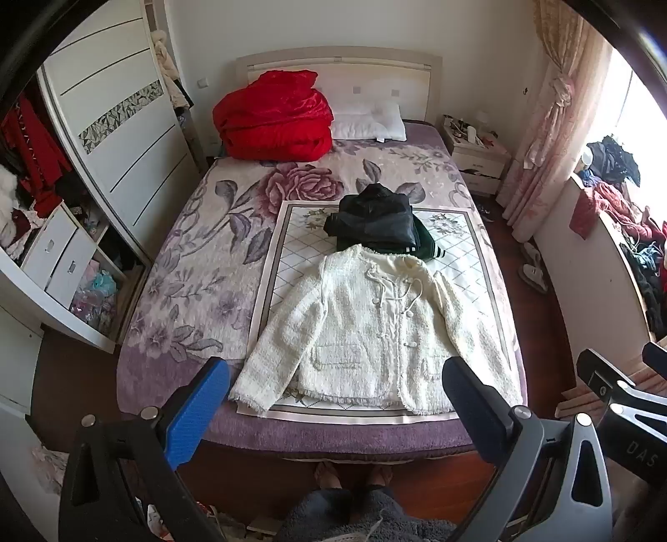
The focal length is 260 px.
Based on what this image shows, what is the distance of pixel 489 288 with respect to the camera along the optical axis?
2.604ft

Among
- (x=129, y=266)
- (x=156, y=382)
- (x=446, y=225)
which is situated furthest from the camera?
(x=129, y=266)

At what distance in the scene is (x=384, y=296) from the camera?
77.6 cm

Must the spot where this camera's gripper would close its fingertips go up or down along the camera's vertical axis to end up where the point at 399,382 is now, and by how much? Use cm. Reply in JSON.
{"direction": "down", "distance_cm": 23.8}

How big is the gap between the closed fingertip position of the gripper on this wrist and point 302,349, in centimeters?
58.7

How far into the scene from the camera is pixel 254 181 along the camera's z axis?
3.804ft

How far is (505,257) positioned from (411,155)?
0.883 meters

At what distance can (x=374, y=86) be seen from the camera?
4.506 feet

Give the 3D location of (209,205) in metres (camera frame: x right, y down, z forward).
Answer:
(-0.596, -0.362, 1.081)

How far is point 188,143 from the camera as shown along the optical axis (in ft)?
5.633

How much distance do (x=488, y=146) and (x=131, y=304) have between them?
8.936 feet

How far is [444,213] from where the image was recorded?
3.310 feet

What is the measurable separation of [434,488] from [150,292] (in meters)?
1.427

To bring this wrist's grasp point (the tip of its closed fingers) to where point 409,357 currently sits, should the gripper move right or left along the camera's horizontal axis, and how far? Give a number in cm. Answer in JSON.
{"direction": "right", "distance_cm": 21.0}

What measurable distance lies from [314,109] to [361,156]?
1.207 feet

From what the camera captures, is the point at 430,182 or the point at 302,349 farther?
the point at 430,182

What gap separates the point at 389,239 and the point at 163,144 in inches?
68.45

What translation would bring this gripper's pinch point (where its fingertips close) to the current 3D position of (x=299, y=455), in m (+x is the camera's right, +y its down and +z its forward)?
(-0.093, 0.431, 0.429)

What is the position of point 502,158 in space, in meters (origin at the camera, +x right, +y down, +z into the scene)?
(1.242, -0.901, 1.418)

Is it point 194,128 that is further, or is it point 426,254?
point 194,128

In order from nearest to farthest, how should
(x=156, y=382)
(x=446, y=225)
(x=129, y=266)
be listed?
(x=156, y=382)
(x=446, y=225)
(x=129, y=266)

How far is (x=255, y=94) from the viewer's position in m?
1.058

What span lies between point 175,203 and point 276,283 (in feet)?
4.760

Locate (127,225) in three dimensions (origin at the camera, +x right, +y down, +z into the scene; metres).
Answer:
(-1.287, -0.345, 1.171)

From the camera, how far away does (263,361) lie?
2.245 feet

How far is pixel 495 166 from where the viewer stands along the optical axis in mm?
1485

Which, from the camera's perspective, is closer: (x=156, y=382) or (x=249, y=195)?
(x=156, y=382)
